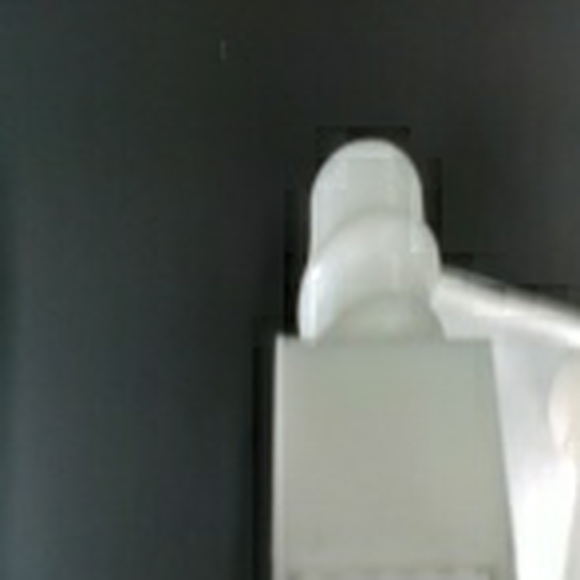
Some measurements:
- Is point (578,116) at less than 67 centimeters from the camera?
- Yes
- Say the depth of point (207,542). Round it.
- 31 centimeters
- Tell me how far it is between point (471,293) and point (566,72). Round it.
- 7 centimeters
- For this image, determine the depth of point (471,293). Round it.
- 29 centimeters
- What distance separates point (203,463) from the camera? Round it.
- 31 centimeters
